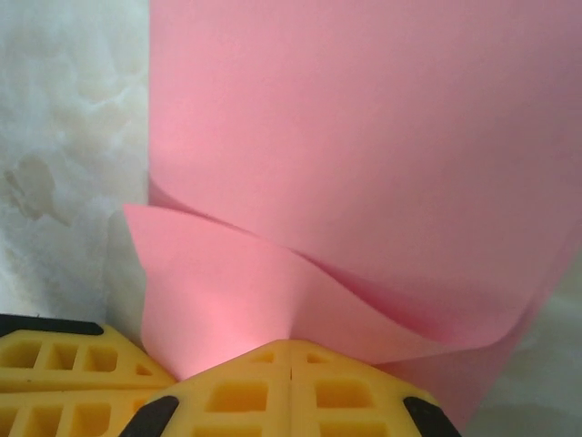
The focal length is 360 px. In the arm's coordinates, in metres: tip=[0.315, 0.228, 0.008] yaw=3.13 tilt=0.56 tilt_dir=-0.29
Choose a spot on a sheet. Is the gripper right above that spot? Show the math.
Sheet: at (363, 137)
Spot straight below the gripper: (293, 357)
Error right in the image ≈ 0.016 m
Error up in the image ≈ 0.057 m
Image right, in the arm's axes = (cos(yaw), sin(yaw)) = (cos(3.13), sin(3.13)) = (-1.000, 0.012)
Image up, in the arm's axes = (-sin(yaw), cos(yaw)) = (-0.012, -1.000)
Move = error right × image right + error up × image up = 0.016 × (-1.000, 0.012) + 0.057 × (-0.012, -1.000) = (-0.017, -0.057) m
Goal = tip + move = (0.315, 0.228) + (-0.017, -0.057) = (0.298, 0.171) m
Distance to move = √((-0.017)² + (-0.057)²) = 0.059 m
Lined up (within 0.02 m)? 0.059 ≥ 0.02, so no
